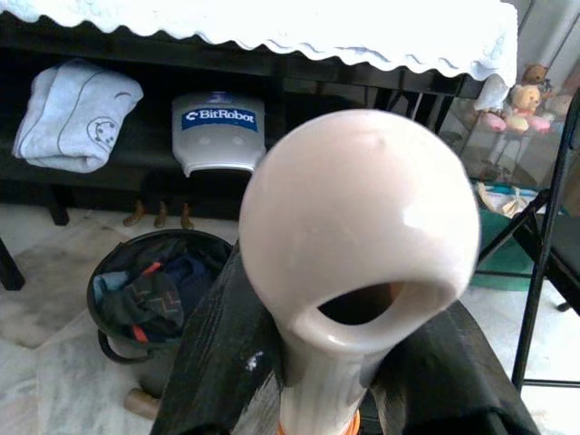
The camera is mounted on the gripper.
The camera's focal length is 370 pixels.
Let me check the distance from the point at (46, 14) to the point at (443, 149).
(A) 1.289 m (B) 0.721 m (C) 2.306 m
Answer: B
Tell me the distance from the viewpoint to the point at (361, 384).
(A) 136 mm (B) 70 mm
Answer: B
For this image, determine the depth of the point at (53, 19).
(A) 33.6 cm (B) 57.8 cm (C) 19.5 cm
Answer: B
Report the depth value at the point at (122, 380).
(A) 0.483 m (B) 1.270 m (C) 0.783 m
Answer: C
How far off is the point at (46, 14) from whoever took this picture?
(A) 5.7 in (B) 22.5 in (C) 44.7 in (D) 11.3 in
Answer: B
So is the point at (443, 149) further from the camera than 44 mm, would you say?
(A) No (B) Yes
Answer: B
